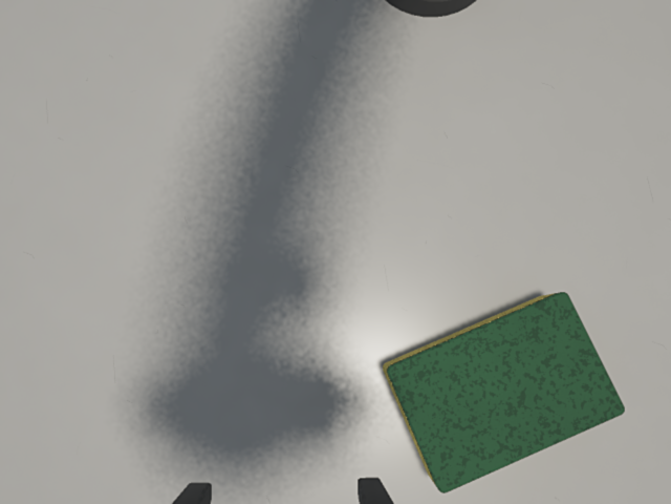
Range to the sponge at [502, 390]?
about 28.8 cm

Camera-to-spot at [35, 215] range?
about 33.5 cm

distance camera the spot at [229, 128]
about 34.5 cm

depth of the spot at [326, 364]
about 32.1 cm

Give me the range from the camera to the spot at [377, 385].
about 32.0 cm

